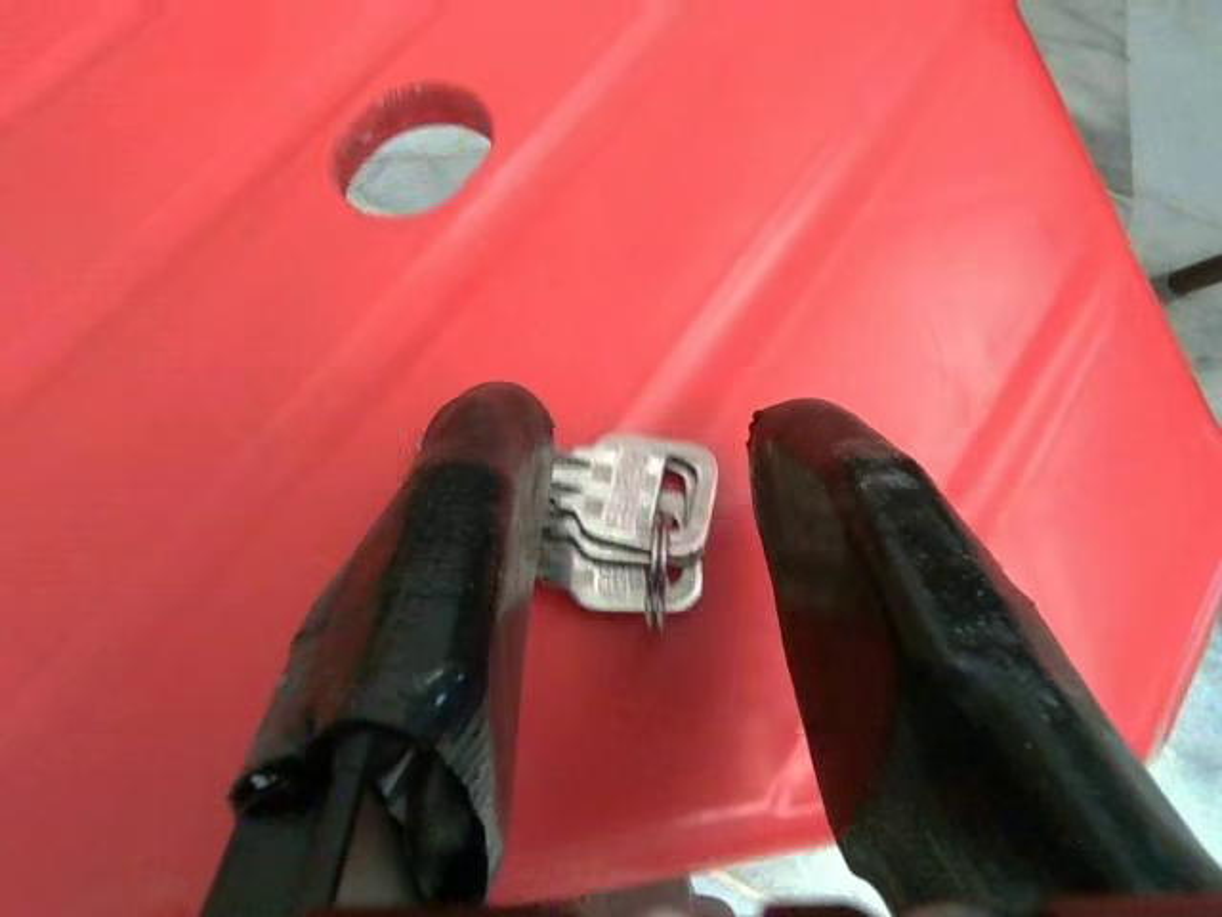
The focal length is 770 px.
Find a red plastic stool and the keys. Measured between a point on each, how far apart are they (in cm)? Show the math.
Red plastic stool: pixel (802, 228), depth ~ 12.9 cm
Keys: pixel (634, 520), depth ~ 10.1 cm
Gap across the image ~ 5.5 cm
Depth gap = 12.9 - 10.1 = 2.8 cm
Total distance = sqrt(gap across the image**2 + depth gap**2) = sqrt(5.5**2 + 2.8**2) = 6.2 cm
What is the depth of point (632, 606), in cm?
9.9
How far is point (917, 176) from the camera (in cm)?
13.3
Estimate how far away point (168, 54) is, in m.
0.14
